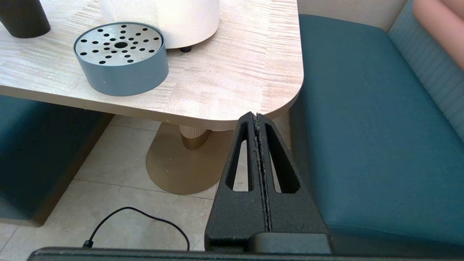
To bring the round blue-grey drip tray near (x=120, y=50) to the horizontal middle of the image, push it to the right.
the on-screen vertical direction for getting the table pedestal to the round blue-grey drip tray near (x=120, y=50) is up
toward the table pedestal, the camera-relative depth direction for the round blue-grey drip tray near (x=120, y=50): farther
